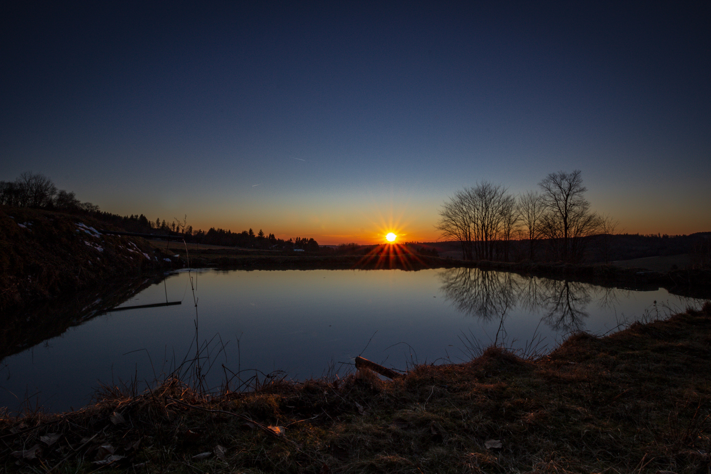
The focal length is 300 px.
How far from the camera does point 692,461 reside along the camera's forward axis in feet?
5.55

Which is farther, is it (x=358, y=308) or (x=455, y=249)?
(x=455, y=249)

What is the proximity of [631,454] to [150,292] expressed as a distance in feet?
36.7

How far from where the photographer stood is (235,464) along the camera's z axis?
1.81 meters

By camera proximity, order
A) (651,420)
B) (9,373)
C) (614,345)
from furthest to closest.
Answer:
1. (614,345)
2. (9,373)
3. (651,420)

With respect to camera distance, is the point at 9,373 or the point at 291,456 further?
the point at 9,373

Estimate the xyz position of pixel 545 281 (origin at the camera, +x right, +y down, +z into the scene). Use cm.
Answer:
(837, 198, 1305)

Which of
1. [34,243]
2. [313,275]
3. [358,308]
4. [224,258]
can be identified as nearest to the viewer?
[358,308]

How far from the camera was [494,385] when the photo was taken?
3023mm

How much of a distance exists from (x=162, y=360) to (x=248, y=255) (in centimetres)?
2463

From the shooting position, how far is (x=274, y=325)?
19.4 ft

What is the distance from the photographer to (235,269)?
18484 mm

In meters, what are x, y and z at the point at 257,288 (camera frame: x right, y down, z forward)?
(-3.51, 1.83, 10.58)

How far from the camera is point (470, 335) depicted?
18.0 feet

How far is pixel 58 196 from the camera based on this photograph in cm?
2934

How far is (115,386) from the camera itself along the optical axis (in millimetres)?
2559

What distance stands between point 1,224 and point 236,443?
1122 centimetres

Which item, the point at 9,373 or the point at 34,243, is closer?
the point at 9,373

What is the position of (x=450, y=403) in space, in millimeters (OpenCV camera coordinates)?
(863, 1513, 2699)

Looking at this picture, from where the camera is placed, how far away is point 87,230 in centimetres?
1290

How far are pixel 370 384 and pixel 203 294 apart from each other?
790 centimetres

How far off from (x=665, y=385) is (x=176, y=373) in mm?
5165

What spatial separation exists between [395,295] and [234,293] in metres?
5.11
